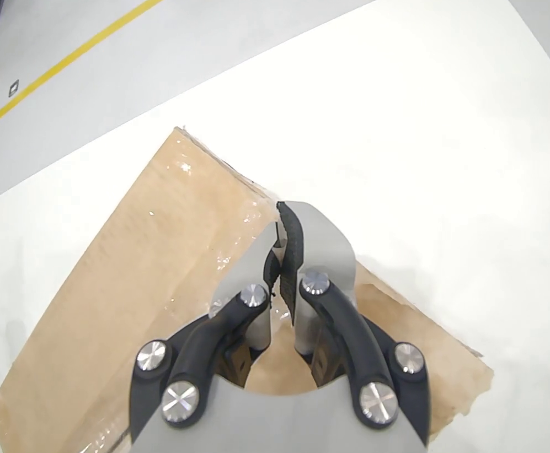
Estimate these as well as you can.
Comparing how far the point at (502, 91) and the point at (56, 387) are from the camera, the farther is the point at (502, 91).
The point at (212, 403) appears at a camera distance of 5.9 cm.
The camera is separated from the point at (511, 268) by 24.2 cm.
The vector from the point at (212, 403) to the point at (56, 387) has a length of 21.7 cm.
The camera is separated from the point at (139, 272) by 18.4 cm.
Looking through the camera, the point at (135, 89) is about 137.1 cm away.
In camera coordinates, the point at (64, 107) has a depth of 156.8 cm.
